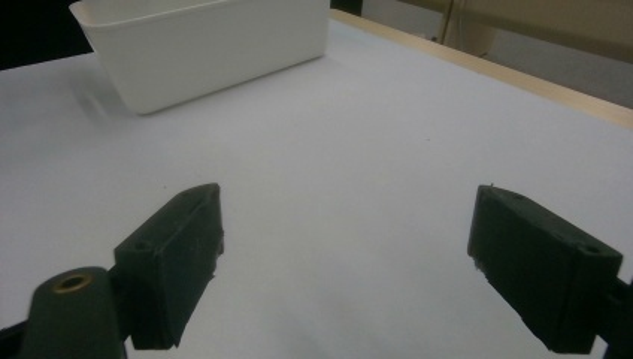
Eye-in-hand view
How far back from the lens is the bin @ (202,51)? 33.7 cm
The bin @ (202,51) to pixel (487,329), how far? 34.4 cm
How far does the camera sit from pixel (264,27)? 36.5 cm
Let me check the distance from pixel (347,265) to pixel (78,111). 33.5 cm
